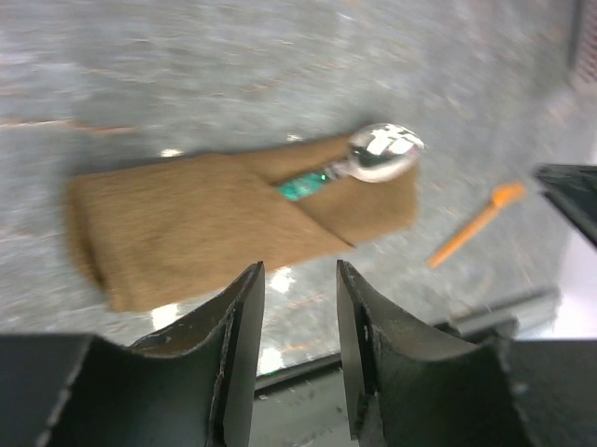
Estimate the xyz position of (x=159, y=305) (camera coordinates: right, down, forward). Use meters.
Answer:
(-0.084, 0.047, 0.213)

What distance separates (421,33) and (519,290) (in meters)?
0.461

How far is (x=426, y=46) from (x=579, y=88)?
32.3 centimetres

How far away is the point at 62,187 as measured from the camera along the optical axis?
187mm

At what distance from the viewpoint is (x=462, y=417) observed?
0.040m

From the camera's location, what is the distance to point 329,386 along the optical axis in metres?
0.357

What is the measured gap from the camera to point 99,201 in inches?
6.90

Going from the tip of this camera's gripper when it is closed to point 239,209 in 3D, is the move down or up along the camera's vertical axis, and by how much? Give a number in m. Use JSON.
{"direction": "up", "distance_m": 0.028}

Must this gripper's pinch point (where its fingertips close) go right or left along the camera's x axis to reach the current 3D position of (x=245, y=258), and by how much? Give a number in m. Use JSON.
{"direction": "left", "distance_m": 0.036}

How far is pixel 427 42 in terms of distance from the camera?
1.051 ft

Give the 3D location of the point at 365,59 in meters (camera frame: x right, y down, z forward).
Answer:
(0.048, -0.130, 0.284)

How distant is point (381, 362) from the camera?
64 mm

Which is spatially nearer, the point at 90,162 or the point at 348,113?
the point at 90,162

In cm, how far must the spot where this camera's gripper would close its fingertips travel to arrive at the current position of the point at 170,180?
9.5

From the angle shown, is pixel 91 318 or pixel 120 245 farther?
pixel 91 318

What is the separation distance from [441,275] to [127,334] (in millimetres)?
343

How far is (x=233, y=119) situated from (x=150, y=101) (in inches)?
2.00

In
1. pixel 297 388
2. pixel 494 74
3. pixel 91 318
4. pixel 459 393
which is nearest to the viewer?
pixel 459 393

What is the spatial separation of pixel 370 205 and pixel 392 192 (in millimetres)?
24

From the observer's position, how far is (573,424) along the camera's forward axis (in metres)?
0.029

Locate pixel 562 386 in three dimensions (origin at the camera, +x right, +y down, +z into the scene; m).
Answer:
(0.022, 0.014, 0.031)

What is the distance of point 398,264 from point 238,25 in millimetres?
263

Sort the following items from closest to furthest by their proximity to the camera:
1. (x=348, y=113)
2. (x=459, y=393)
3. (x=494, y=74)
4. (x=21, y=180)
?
(x=459, y=393), (x=21, y=180), (x=348, y=113), (x=494, y=74)

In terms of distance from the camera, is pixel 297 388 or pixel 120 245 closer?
pixel 120 245

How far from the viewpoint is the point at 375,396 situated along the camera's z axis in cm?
6.9

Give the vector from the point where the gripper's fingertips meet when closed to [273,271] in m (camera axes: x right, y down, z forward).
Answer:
(-0.020, 0.015, 0.112)

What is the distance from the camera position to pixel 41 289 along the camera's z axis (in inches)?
7.60
